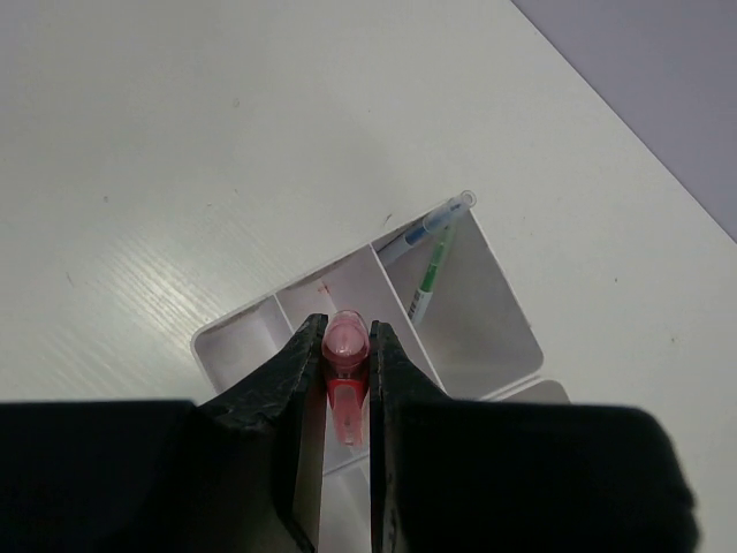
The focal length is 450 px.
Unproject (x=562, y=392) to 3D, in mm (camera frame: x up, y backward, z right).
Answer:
(-54, -216, 93)

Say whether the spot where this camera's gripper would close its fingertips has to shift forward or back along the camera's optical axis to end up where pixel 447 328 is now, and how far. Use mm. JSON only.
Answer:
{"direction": "forward", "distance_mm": 127}

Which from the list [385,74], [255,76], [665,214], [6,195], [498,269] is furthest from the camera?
[665,214]

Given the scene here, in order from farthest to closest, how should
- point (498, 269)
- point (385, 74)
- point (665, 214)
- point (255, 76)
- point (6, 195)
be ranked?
point (665, 214) → point (385, 74) → point (255, 76) → point (6, 195) → point (498, 269)

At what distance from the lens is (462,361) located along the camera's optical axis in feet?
0.92

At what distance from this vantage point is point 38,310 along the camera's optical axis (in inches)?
10.85

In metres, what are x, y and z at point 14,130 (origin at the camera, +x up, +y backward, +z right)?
(0.097, -0.290, -0.230)

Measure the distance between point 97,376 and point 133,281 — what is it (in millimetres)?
62

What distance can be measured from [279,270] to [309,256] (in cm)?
2.4

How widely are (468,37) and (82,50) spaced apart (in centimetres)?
31.7

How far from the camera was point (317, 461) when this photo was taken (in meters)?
0.11

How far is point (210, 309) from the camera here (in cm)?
30.5

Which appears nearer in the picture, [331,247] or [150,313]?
[150,313]

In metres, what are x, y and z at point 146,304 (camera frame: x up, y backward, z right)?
(-0.016, -0.294, -0.145)

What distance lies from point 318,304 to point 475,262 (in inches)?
5.08

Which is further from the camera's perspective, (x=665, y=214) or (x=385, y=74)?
(x=665, y=214)

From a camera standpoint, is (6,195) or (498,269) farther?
(6,195)

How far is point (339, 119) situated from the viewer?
0.36 m

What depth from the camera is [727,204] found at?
0.45m

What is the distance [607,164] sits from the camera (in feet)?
1.44

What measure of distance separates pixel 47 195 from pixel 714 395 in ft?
1.89

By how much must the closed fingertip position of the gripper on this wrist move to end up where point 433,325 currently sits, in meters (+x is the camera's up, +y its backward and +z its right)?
(-0.012, -0.138, 0.047)

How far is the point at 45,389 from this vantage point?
26.9cm

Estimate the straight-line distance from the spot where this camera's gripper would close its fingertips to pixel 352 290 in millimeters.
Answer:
120

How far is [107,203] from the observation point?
0.979 ft

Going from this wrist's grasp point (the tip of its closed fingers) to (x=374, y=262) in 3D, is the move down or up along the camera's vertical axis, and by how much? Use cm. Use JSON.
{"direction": "up", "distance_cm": 2.6}

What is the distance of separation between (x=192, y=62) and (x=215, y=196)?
0.11 metres
